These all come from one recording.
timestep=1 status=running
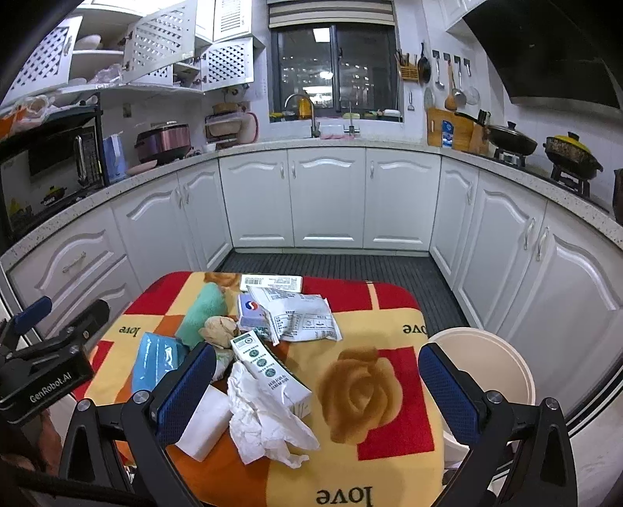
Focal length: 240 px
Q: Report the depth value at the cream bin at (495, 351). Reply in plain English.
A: The camera depth at the cream bin at (495, 351) is 38.4 cm.
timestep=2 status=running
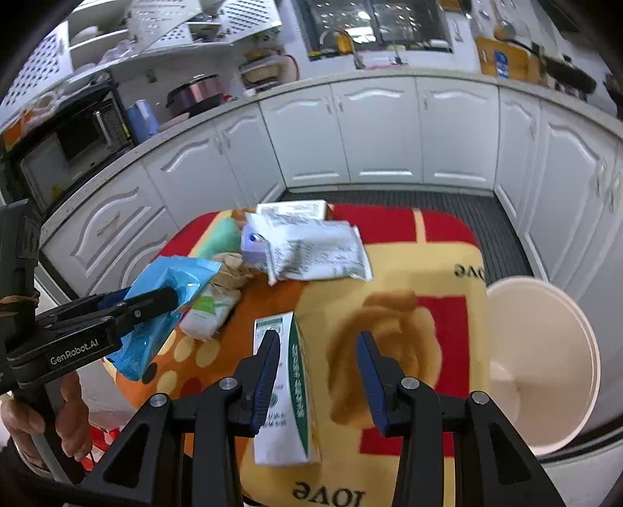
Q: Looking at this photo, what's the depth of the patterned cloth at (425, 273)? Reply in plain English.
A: The camera's distance to the patterned cloth at (425, 273) comes out to 24.8 cm.
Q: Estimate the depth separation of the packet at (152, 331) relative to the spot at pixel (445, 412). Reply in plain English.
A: The depth offset of the packet at (152, 331) relative to the spot at pixel (445, 412) is 7.8 cm.
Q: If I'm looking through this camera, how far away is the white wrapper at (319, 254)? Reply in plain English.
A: The distance from the camera to the white wrapper at (319, 254) is 24.6 cm.
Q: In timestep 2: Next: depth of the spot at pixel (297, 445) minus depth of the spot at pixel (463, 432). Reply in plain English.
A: The spot at pixel (297, 445) is farther from the camera than the spot at pixel (463, 432) by 6.4 cm.
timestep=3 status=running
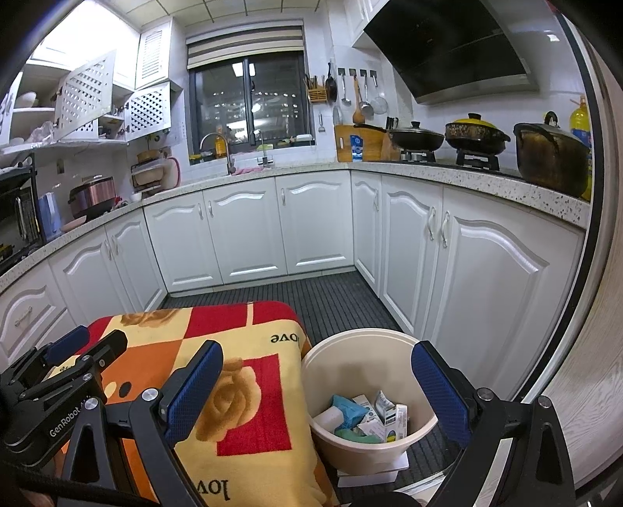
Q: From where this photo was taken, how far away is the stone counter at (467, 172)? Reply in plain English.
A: Measured from the camera, the stone counter at (467, 172) is 44.0 cm away.
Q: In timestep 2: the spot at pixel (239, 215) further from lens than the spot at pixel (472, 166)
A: no
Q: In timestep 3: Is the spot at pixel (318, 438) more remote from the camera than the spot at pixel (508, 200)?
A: no
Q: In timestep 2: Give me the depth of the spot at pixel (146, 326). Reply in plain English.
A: The spot at pixel (146, 326) is at a depth of 13.9 cm.
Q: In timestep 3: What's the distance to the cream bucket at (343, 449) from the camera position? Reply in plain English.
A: The photo places the cream bucket at (343, 449) at a depth of 27.2 cm.
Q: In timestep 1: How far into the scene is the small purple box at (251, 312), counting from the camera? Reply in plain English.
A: Relative to the camera, the small purple box at (251, 312) sits at a depth of 31.3 cm.
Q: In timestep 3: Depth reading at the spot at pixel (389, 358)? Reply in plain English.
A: The estimated depth of the spot at pixel (389, 358) from the camera is 47.9 cm.
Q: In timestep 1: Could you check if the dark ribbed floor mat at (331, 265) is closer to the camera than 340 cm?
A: yes
